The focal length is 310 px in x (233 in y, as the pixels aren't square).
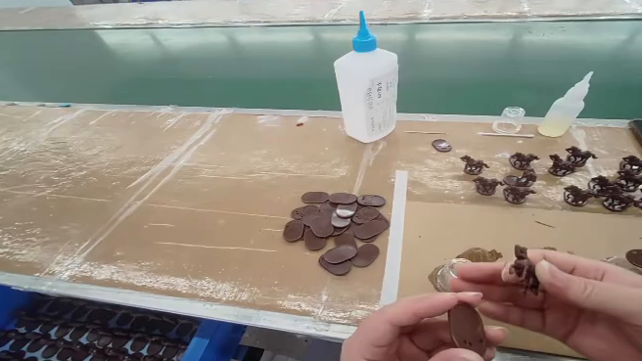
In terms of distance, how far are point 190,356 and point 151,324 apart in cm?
19.4

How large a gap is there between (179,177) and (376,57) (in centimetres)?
33.9

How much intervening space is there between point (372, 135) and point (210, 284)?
319mm

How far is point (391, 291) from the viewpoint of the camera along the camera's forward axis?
0.923 feet

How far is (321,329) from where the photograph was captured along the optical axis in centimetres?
27.1

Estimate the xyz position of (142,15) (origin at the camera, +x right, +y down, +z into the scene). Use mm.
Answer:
(-656, -813, 1279)

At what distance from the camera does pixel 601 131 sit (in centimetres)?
41.1

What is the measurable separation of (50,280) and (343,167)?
1.224ft

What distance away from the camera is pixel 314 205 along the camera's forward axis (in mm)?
381

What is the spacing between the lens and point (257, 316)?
0.29m

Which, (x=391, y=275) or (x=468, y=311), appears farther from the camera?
(x=391, y=275)

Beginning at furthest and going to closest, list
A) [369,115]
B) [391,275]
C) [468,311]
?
[369,115], [391,275], [468,311]

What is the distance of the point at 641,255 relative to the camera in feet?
0.75

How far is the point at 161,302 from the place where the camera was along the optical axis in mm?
323

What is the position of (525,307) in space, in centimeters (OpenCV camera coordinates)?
(13.5, 11.1, 18.6)

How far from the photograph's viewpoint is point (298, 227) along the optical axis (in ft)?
1.17

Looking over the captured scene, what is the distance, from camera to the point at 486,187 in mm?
355

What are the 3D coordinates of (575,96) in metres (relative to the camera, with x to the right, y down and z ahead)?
(0.323, -0.141, 0.363)

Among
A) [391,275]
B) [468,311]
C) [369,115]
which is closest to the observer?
[468,311]

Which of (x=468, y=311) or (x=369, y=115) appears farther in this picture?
(x=369, y=115)

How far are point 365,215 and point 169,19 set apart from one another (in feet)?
4.36

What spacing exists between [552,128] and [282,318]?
0.47 metres
